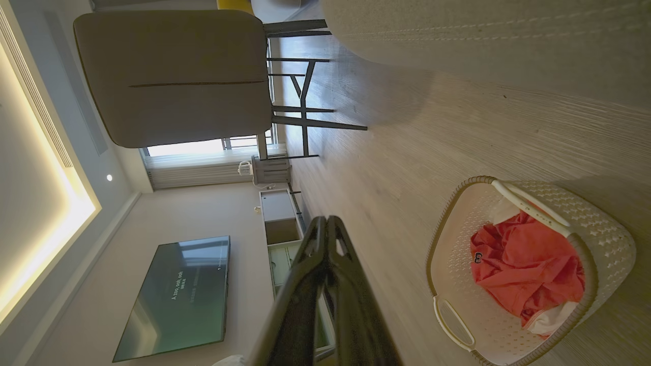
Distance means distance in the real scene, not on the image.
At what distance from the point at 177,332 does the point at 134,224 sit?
1793 millimetres

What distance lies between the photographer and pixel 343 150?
4.805 feet

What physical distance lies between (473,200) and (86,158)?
12.549 ft

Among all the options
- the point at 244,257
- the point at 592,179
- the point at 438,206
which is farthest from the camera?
the point at 244,257

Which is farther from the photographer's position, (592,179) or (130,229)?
(130,229)

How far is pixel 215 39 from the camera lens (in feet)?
2.634

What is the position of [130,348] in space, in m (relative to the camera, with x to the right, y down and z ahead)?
(-1.390, 1.206, 1.725)

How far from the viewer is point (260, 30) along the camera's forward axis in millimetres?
866

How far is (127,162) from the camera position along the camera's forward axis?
336.1 cm

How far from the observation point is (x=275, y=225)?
249.8 cm

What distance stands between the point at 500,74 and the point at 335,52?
4.502 feet

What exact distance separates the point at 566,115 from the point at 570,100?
0.075 ft

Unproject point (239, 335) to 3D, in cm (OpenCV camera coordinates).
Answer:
(-64.3, 117.4, 187.1)

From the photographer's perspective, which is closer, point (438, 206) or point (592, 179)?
point (592, 179)

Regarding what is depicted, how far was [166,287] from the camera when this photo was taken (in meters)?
2.151

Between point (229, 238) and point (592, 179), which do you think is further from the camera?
point (229, 238)

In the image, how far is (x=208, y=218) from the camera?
3020mm

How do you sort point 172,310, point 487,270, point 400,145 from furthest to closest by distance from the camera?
point 172,310 → point 400,145 → point 487,270

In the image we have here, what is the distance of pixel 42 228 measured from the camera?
2272mm

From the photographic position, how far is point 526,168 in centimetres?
46.3

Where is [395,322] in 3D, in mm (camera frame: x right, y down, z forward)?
(299, 605, 1054)

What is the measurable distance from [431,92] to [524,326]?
0.566 m

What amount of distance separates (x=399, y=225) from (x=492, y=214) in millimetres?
510
